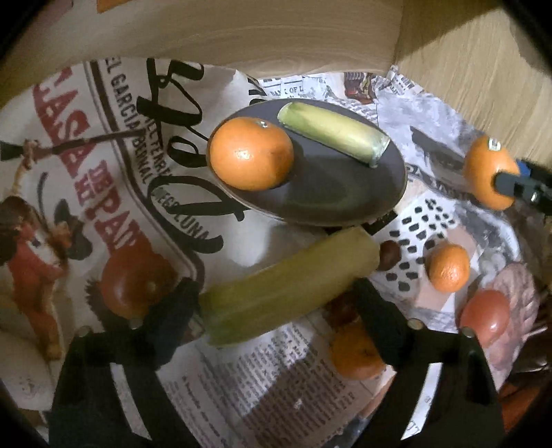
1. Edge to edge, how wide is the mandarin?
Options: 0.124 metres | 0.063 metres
0.063 metres
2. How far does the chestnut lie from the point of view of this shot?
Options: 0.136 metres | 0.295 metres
0.136 metres
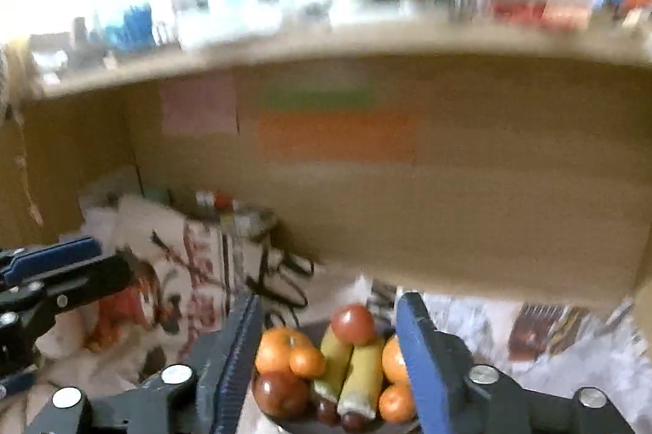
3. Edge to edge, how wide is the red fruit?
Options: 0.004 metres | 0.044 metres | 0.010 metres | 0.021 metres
0.044 metres
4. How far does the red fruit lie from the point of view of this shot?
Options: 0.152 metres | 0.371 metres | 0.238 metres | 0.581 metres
0.371 metres
